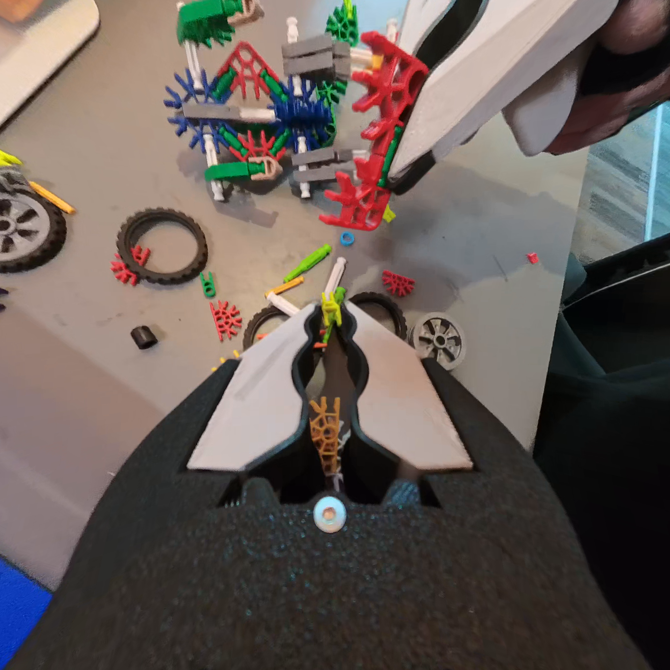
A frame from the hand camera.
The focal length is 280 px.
Checking the point at (125,46) against the point at (194,412), the farther from the camera turns out to be the point at (125,46).
Along the optical axis, the point at (255,23) is offset behind the point at (468,39) by 0.138 m.
The depth of the point at (267,265) is 0.173 m.
